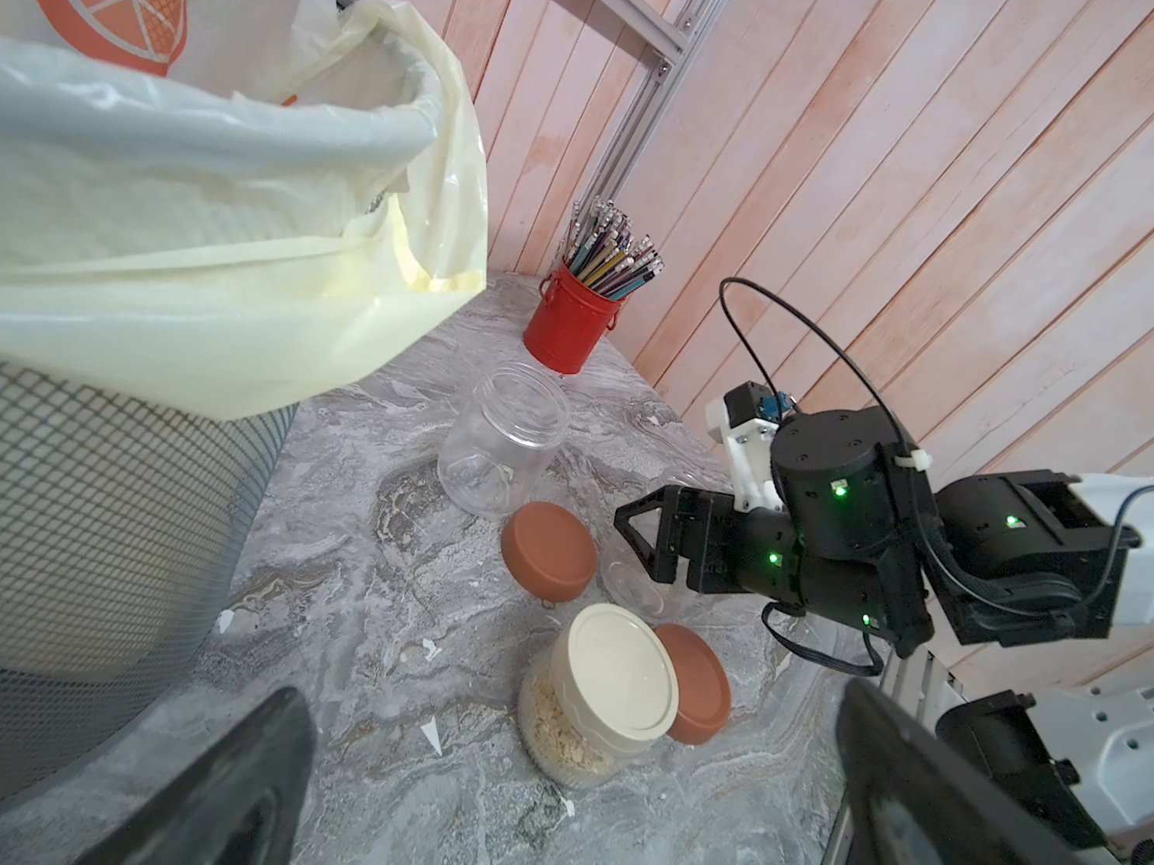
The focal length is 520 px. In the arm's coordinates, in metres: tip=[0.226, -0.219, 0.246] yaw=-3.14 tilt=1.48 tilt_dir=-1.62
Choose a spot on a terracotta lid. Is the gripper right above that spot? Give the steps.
Terracotta lid: at (547, 542)
Where the gripper would land: below the image
Offset right in the image ≈ 0.083 m
Offset up in the image ≈ 0.253 m
Image right, in the arm's axes = (cos(yaw), sin(yaw)) = (cos(-3.14), sin(-3.14)) = (-1.000, -0.002)
Image up, in the arm's axes = (-sin(yaw), cos(yaw)) = (0.002, -1.000)
Move = offset right × image right + offset up × image up = 0.083 × (-1.000, -0.002) + 0.253 × (0.002, -1.000) = (-0.082, -0.253) m
Goal = tip + move = (0.226, -0.219) + (-0.082, -0.253) = (0.144, -0.472) m
Length of the move = √((-0.082)² + (-0.253)²) = 0.266 m
Lined up (within 0.02 m)? 0.266 ≥ 0.02, so no
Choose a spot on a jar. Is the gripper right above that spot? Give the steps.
Jar: at (505, 434)
Where the gripper would land: below the image
Offset right in the image ≈ 0.013 m
Offset up in the image ≈ 0.255 m
Image right, in the arm's axes = (cos(yaw), sin(yaw)) = (cos(-3.14), sin(-3.14)) = (-1.000, -0.002)
Image up, in the arm's axes = (-sin(yaw), cos(yaw)) = (0.002, -1.000)
Move = offset right × image right + offset up × image up = 0.013 × (-1.000, -0.002) + 0.255 × (0.002, -1.000) = (-0.012, -0.255) m
Goal = tip + move = (0.226, -0.219) + (-0.012, -0.255) = (0.214, -0.474) m
Length of the move = √((-0.012)² + (-0.255)²) = 0.255 m
Lined up (within 0.02 m)? 0.255 ≥ 0.02, so no
